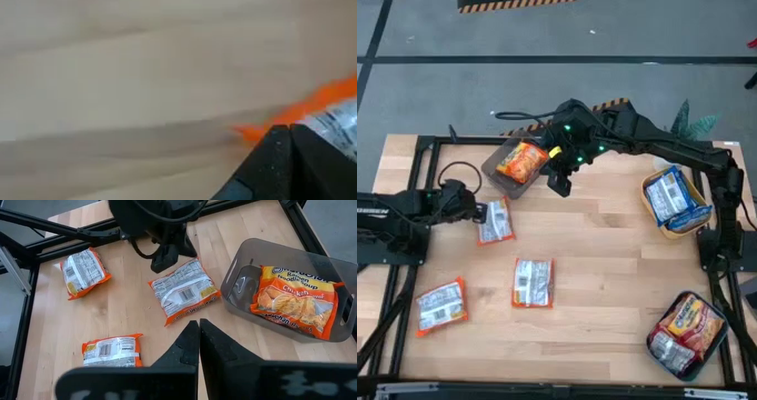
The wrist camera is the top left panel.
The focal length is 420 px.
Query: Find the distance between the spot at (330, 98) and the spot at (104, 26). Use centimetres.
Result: Roughly 7.7 centimetres in a straight line.
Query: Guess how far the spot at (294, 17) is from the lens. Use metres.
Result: Its depth is about 0.143 metres.
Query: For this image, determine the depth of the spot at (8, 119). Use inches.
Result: It's 5.4 inches away.
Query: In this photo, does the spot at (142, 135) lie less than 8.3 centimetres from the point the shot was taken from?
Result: No.
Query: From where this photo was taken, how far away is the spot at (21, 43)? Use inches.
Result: 5.6 inches from the camera.
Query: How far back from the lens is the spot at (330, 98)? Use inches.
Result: 4.9 inches from the camera.
